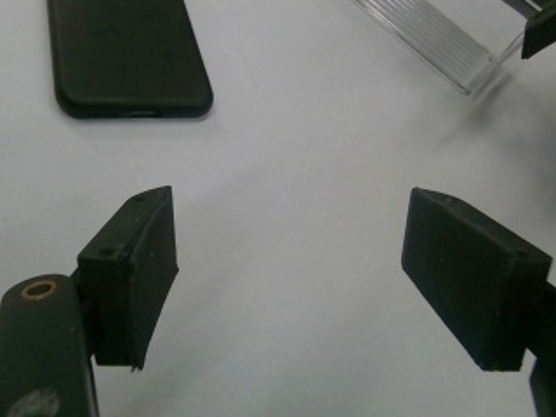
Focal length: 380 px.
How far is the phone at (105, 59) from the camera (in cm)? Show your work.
Actual size ≈ 7.6 cm
Edge pixels: (52, 59), (202, 59)
Size in pixels = 202 - 52 = 150 px
Depth = focal length * actual size / size in pixels = 380 * 7.6 / 150 = 19.3 cm
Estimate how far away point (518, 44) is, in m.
0.282
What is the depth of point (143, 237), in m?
0.077
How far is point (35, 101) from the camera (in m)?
0.177
